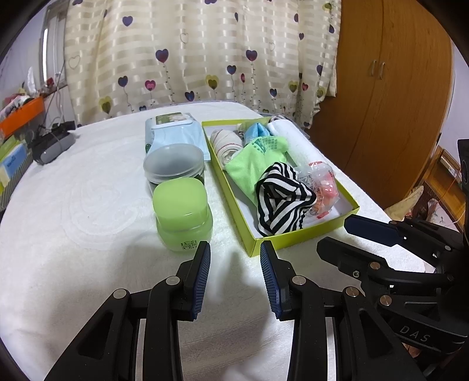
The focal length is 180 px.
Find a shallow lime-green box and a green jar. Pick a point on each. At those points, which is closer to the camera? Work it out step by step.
Shallow lime-green box: pixel (293, 240), depth ≈ 17.3 cm
Green jar: pixel (183, 214), depth ≈ 13.5 cm
Comparison: 13.5 < 17.3
Closer to the camera: green jar
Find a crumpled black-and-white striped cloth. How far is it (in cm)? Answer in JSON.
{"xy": [281, 199], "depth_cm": 17.3}
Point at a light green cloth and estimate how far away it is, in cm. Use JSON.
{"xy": [254, 163], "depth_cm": 19.7}
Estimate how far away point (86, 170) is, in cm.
25.8
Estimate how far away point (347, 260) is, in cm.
9.4
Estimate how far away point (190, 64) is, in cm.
56.6
